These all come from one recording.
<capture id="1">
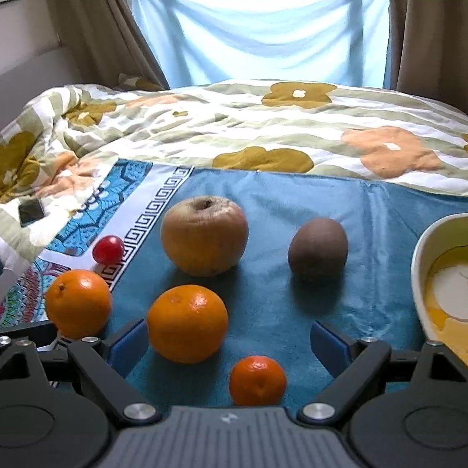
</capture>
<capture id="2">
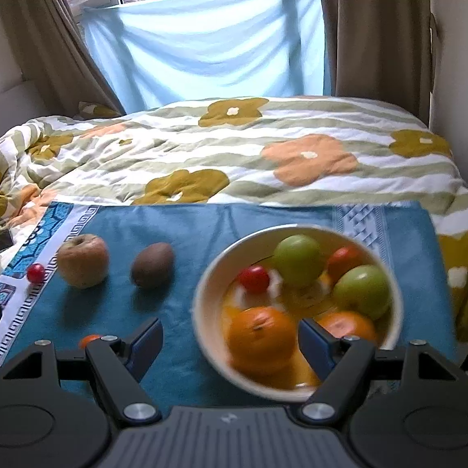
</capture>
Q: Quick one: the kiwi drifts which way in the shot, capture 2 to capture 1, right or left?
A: Right
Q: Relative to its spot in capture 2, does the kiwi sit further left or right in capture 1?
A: Right
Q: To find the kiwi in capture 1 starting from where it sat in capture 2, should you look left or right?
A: Right
